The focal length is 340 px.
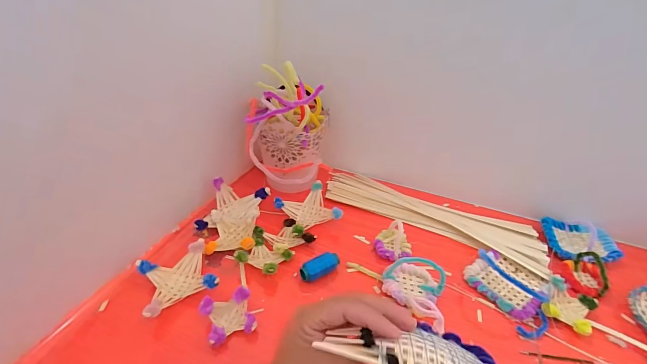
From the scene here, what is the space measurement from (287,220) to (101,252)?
0.803 feet

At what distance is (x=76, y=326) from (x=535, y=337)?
52.4 cm

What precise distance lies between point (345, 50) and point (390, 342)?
0.560m

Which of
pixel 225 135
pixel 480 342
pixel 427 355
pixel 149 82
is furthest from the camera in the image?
pixel 225 135

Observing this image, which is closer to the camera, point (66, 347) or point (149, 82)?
point (66, 347)

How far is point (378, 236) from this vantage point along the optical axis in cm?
52.4

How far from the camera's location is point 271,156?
1.839 feet

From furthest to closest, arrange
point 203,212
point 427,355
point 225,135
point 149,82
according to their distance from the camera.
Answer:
point 225,135
point 203,212
point 149,82
point 427,355

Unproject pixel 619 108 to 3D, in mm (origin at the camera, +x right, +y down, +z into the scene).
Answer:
(468, -116, 544)

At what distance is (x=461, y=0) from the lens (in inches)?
24.04

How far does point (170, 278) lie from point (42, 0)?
1.083 ft

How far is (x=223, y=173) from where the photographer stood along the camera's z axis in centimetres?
60.7

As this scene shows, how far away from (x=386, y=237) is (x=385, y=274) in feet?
0.282

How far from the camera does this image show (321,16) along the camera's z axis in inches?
25.84

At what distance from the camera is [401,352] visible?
24.1 cm

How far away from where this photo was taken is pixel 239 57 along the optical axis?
2.006 ft

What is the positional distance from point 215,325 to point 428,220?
0.354m

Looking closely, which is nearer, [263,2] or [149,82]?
[149,82]

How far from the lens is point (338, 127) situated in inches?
27.25

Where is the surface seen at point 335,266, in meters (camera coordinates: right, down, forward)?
(0.016, 0.113, 0.462)

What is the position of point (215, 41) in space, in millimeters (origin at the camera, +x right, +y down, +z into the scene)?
(-181, -236, 576)

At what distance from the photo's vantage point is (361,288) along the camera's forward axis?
1.496 feet

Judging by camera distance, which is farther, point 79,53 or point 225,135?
point 225,135
